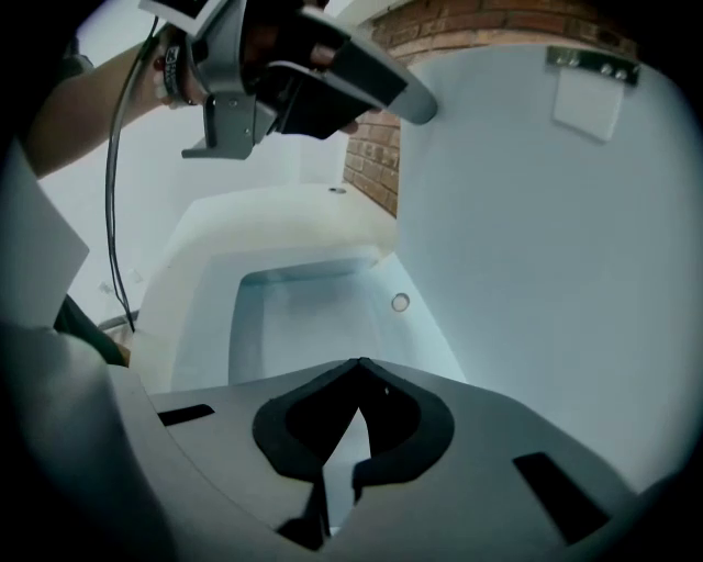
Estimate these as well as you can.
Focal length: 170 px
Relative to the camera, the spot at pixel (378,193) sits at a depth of 51 cm.
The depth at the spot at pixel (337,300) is 24 cm.
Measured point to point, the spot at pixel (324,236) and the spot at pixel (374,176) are 33 cm apart.
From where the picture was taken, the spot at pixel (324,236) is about 34 cm away.
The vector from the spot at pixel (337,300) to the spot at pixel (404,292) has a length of 10 cm.
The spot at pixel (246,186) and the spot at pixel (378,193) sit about 54 cm from each other.
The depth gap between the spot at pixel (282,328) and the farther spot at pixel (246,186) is 37 cm.
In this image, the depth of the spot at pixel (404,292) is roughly 24 cm.
